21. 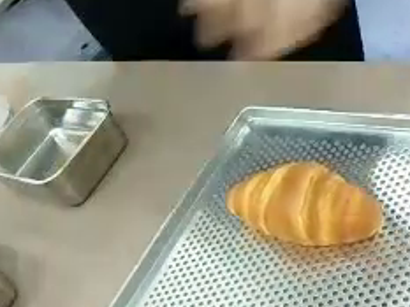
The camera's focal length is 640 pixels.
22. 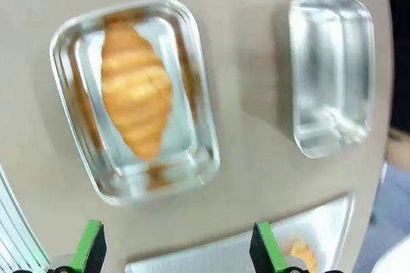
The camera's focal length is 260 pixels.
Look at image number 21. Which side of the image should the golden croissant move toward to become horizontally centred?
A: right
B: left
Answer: B
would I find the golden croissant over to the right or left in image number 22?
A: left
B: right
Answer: A
